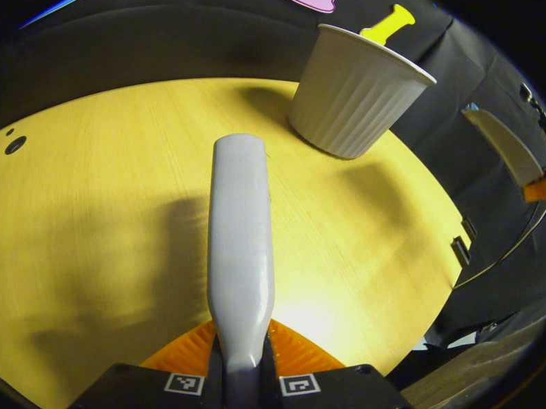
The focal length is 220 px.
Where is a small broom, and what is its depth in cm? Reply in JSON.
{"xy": [240, 231], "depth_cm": 10.7}
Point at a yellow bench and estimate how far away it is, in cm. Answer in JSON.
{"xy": [79, 209], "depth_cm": 18.2}
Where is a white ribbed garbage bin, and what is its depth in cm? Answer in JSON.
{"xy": [355, 100], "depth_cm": 20.6}
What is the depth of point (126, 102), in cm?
26.9
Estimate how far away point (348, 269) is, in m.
0.212
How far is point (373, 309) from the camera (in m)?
0.195
